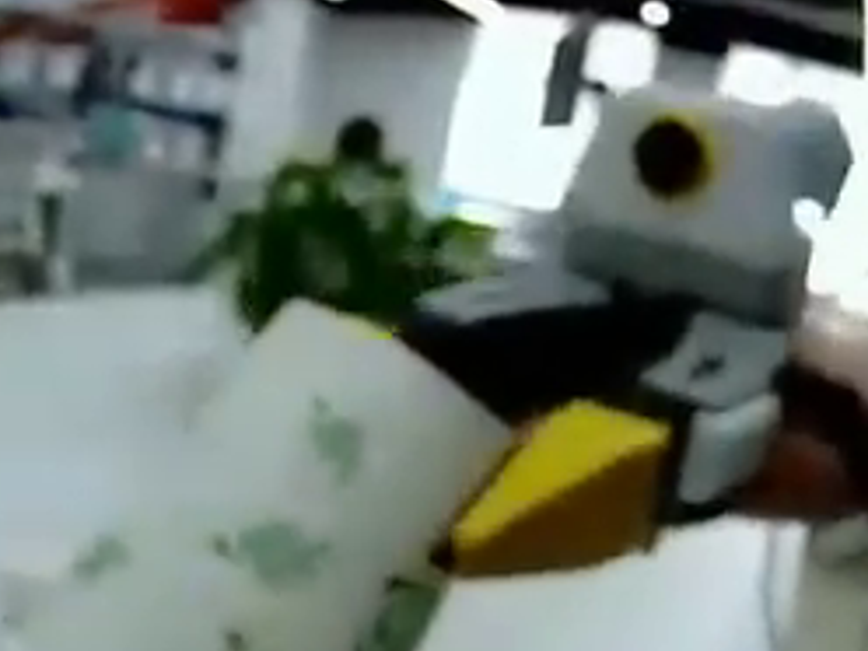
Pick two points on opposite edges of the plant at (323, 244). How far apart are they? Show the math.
Actual size ≈ 32.1 cm
Opposite edges: (207, 250), (486, 236)
Apparent size = √((486 − 207)² + (250 − 236)²) = 279 px
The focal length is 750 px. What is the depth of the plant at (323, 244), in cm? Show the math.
Depth = focal length × actual size ÷ apparent size = 750 × 32.1 ÷ 279 = 86.3 cm
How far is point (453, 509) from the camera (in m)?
0.126
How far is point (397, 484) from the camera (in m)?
0.122
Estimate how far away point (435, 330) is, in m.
0.200
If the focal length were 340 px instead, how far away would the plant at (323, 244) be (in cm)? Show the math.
Depth = focal length × actual size ÷ apparent size = 340 × 32.1 ÷ 279 = 39.1 cm
